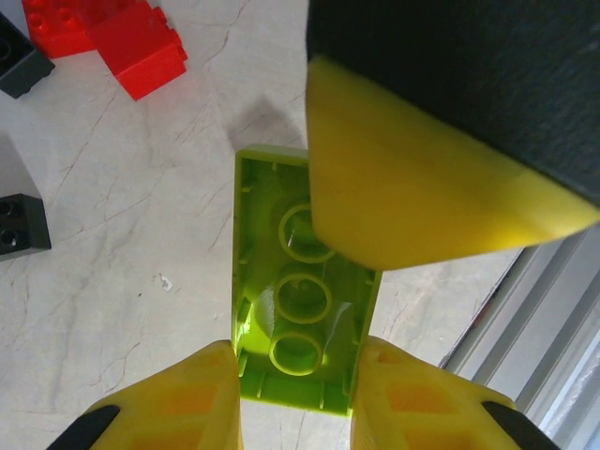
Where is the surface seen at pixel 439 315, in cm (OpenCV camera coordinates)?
(9.0, 5.6, 22.9)

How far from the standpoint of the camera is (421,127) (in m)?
0.039

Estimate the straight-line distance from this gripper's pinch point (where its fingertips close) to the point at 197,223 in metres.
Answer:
0.150

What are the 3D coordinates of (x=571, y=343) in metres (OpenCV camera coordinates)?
(0.177, 0.075, 0.233)

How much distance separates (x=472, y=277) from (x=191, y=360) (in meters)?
0.204

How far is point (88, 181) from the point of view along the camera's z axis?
223 millimetres

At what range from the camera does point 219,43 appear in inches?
9.36

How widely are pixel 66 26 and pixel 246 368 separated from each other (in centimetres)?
23.4

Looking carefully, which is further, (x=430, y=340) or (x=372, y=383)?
(x=430, y=340)

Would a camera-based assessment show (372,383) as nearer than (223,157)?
Yes

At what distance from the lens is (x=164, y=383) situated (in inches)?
2.77

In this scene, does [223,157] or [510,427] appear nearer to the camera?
[510,427]

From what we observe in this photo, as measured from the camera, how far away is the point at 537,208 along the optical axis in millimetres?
39

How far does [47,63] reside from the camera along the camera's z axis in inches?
8.56

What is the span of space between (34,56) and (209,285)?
0.540ft

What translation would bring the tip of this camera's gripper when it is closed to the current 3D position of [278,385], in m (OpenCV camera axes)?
(-0.005, 0.005, 0.000)

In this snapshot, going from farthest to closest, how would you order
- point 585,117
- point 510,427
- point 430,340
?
1. point 430,340
2. point 510,427
3. point 585,117

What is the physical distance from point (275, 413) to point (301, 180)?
18.4 cm

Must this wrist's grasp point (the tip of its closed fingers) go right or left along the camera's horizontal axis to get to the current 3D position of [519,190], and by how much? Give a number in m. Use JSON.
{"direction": "right", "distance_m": 0.023}

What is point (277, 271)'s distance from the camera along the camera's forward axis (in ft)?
0.276

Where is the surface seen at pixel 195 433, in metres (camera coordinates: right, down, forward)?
(-0.015, 0.032, 0.056)

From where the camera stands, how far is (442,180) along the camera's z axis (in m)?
0.042

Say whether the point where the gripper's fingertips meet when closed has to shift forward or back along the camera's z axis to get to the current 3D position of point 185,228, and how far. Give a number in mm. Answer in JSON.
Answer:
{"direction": "forward", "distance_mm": 131}

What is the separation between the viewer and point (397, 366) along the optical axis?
0.076 m

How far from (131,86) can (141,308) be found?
131 millimetres

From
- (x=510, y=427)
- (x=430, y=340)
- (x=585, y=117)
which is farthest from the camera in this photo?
(x=430, y=340)

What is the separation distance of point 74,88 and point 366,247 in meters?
0.241
